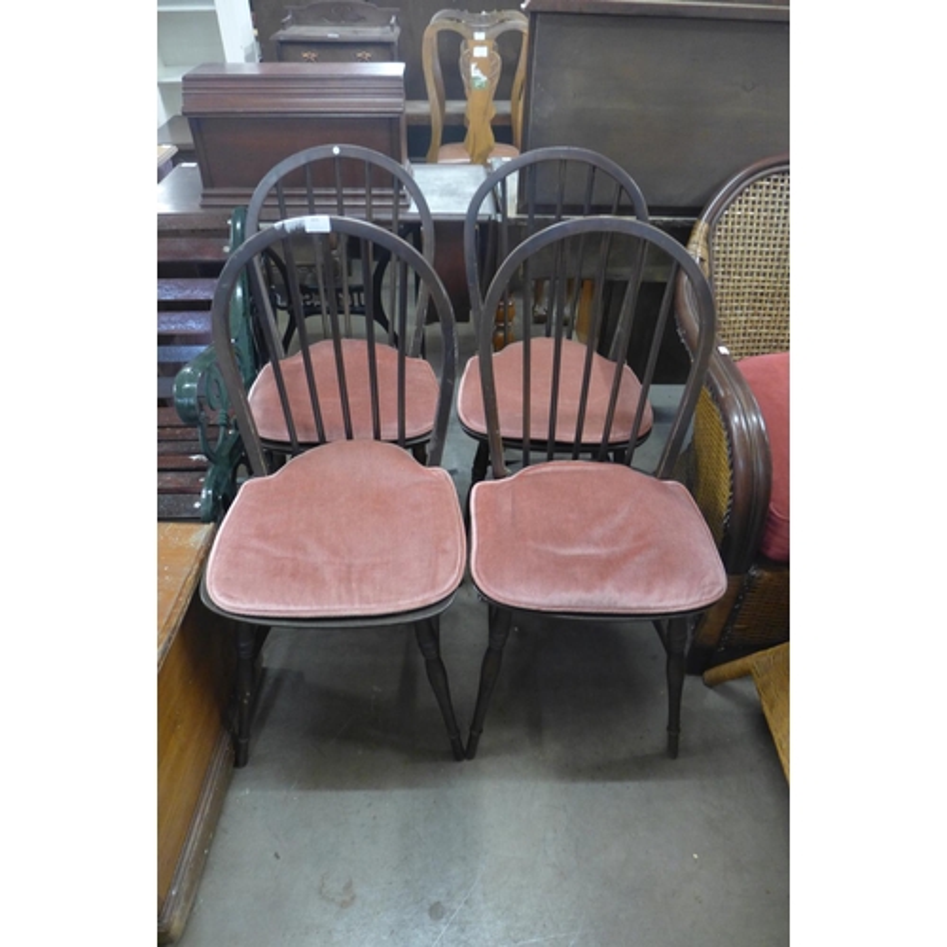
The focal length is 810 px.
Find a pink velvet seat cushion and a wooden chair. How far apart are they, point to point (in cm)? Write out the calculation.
Pink velvet seat cushion: at (339, 536), depth ~ 128.4 cm
Wooden chair: at (353, 474), depth ~ 138.4 cm
Gap across the image ~ 9.9 cm
Depth gap = 138.4 - 128.4 = 10.0 cm
Straight-line distance = sqrt(gap across the image**2 + depth gap**2) = sqrt(9.9**2 + 10.0**2) = 14.1 cm
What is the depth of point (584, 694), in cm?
160.0
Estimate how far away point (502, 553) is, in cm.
128.8
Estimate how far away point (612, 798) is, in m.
1.439
